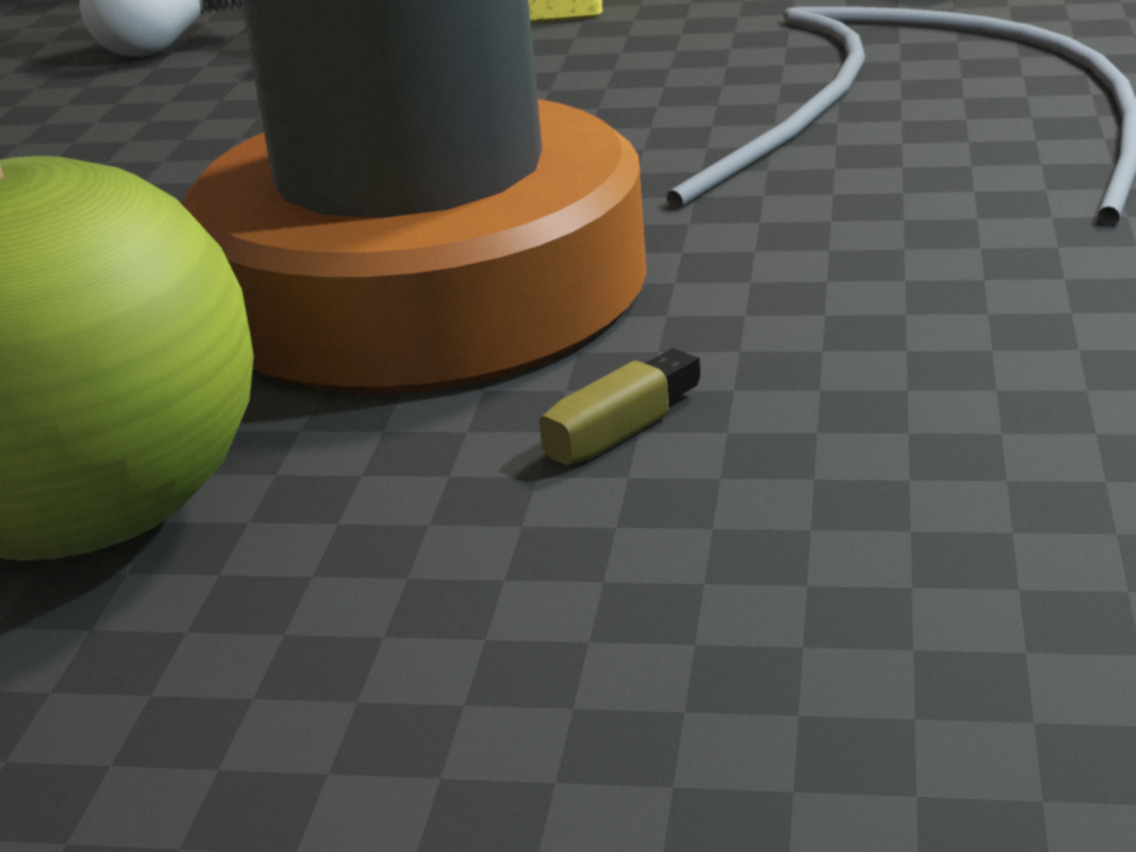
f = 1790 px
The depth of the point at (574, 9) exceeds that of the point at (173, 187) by 11 centimeters.
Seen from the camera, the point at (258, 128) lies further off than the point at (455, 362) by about 18 centimeters.
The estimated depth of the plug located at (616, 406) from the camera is 37 centimeters.
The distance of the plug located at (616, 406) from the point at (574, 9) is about 31 centimeters.
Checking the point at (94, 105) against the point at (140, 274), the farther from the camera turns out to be the point at (94, 105).
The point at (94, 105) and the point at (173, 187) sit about 10 centimeters from each other.
